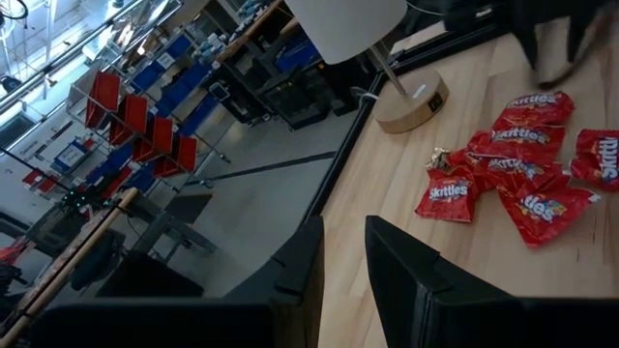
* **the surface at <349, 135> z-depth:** 0.67 meters
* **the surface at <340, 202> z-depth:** 0.56 meters
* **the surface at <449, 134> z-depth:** 0.49 meters
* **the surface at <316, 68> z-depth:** 2.68 meters
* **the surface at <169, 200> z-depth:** 4.55 meters
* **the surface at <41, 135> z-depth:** 4.36 meters
